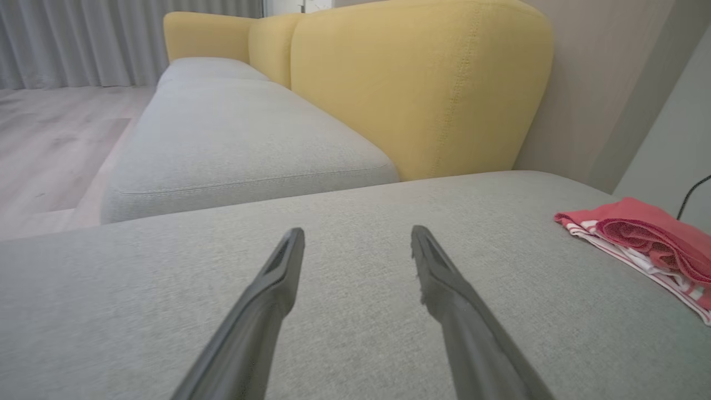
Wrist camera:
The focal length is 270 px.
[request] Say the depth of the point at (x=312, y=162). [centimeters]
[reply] 52.8 centimeters from the camera.
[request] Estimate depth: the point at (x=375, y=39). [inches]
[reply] 27.9 inches.
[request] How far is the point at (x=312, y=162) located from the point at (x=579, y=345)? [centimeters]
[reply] They're about 46.1 centimeters apart.
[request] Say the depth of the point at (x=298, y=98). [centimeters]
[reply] 103.1 centimeters from the camera.
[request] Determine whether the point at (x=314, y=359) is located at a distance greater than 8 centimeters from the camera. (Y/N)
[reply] Y
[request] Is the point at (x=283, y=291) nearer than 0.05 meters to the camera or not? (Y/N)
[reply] N
